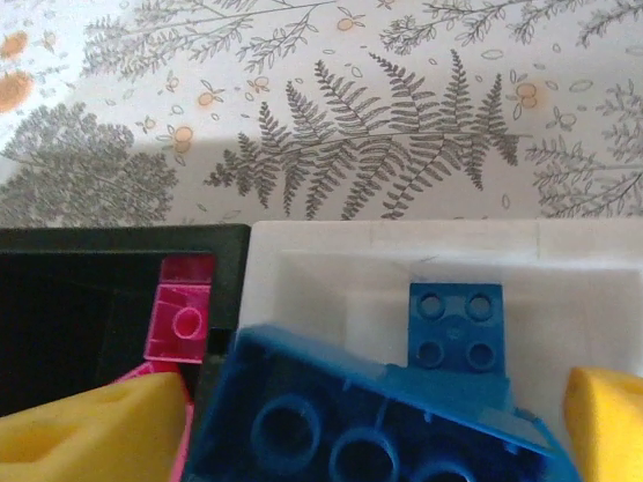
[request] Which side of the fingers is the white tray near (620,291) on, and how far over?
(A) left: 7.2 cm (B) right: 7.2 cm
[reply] (B) right: 7.2 cm
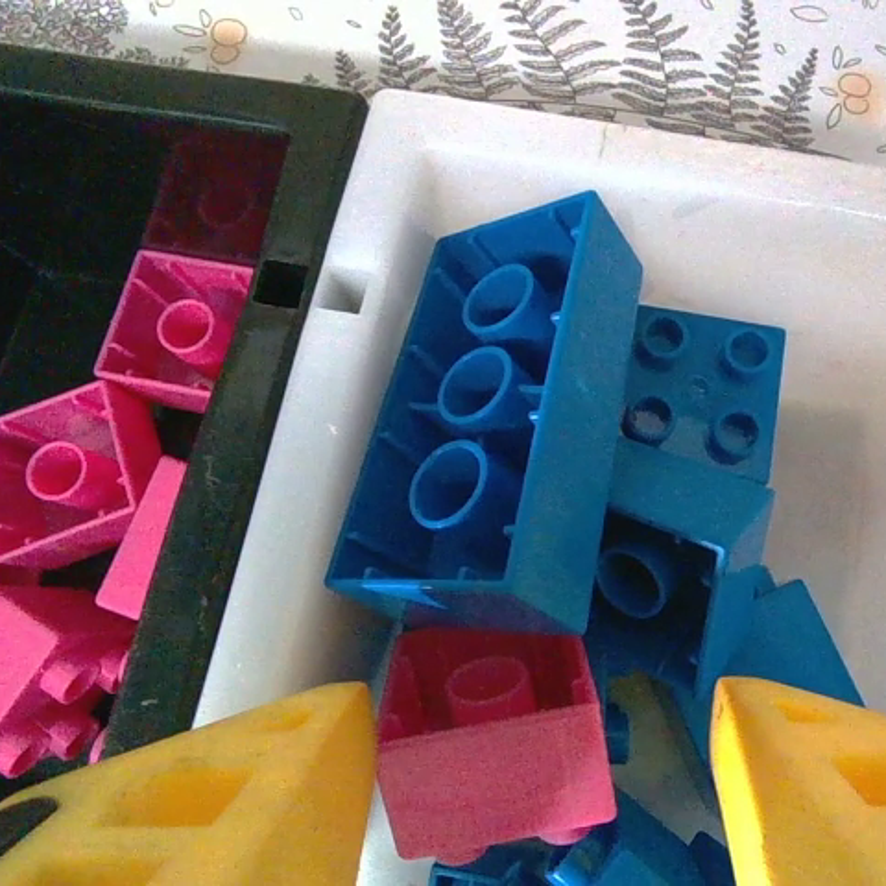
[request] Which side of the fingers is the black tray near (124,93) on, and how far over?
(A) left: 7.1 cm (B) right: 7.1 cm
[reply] (A) left: 7.1 cm
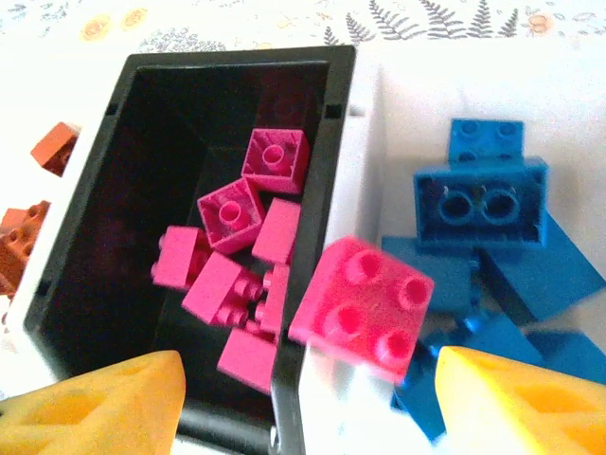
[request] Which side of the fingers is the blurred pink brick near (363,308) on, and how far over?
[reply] right: 1.5 cm
